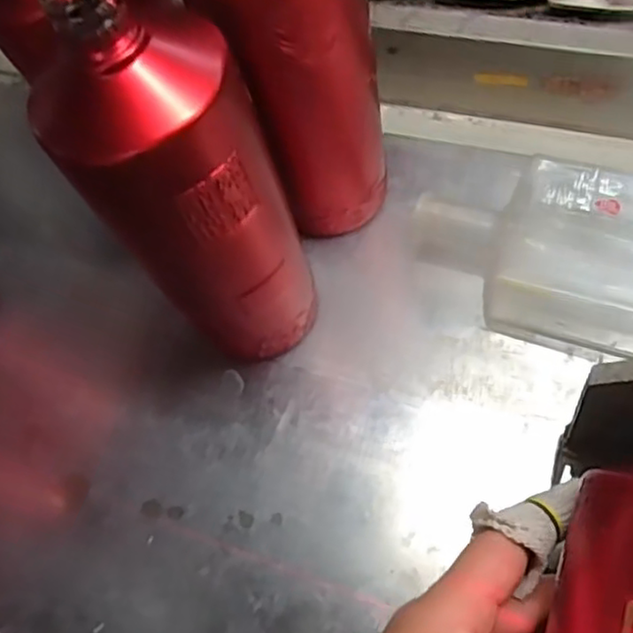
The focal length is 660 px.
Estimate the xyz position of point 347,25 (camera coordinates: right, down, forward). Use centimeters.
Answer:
(1.6, -13.8, 33.3)

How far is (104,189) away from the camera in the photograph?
29.0 centimetres

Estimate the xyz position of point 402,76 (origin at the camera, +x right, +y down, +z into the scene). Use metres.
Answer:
(0.064, -0.175, 0.504)

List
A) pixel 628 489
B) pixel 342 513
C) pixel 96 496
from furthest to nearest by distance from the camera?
pixel 96 496 > pixel 342 513 > pixel 628 489

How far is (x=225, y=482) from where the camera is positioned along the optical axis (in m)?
0.38

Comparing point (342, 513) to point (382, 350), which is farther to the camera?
point (382, 350)

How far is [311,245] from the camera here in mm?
437

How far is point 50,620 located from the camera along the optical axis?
359 millimetres

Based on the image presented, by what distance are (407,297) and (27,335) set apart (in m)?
0.26

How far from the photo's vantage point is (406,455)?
363 millimetres

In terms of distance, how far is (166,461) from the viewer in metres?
0.39

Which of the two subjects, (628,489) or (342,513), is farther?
(342,513)

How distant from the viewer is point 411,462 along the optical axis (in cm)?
36.0

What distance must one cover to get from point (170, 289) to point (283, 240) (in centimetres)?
6.4

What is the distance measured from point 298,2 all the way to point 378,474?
0.23 m

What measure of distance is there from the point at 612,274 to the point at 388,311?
0.13m

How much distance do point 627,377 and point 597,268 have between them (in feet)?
0.34

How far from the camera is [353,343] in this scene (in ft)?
1.34

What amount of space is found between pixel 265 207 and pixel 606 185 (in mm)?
188

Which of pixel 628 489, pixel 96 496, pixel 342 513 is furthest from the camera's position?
pixel 96 496

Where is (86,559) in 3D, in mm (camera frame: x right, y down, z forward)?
(-130, 139, 376)

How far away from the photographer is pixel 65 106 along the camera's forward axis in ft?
0.90
